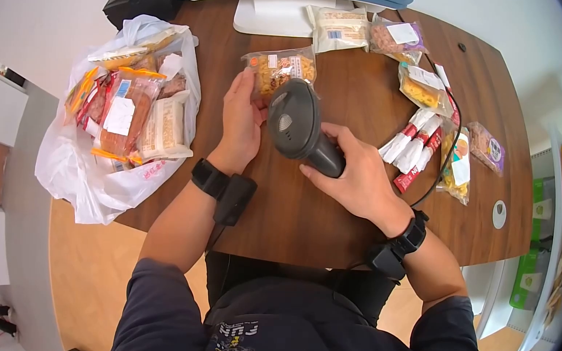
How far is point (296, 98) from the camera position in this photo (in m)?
0.235

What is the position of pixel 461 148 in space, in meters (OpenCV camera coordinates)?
(0.314, -0.043, 0.292)

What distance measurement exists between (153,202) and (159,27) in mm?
381

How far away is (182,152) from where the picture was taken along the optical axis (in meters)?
0.330

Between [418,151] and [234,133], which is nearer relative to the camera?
[234,133]

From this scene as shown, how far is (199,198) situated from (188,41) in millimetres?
300

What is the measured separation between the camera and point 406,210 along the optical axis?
251mm

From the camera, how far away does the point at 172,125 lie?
31.4cm

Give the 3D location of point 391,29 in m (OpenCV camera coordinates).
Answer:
(0.208, -0.257, 0.305)

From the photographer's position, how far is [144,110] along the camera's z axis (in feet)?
0.941

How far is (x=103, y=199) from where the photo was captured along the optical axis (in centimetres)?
26.1

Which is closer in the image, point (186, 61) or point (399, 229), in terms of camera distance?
point (399, 229)

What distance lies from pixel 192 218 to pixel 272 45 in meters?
0.343

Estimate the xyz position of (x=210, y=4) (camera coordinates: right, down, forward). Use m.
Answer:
(-0.160, -0.417, 0.407)

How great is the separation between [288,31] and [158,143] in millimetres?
319

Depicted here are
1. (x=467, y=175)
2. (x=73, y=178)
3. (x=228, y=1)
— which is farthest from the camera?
(x=228, y=1)

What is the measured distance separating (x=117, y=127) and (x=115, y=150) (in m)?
0.038

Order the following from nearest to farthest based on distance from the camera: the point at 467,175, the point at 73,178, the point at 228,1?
the point at 73,178 < the point at 467,175 < the point at 228,1

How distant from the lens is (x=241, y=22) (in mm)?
379

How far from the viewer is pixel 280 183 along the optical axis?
0.342 meters

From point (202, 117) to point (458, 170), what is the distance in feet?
1.477

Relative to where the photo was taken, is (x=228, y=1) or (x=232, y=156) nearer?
(x=232, y=156)

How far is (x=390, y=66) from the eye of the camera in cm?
36.1
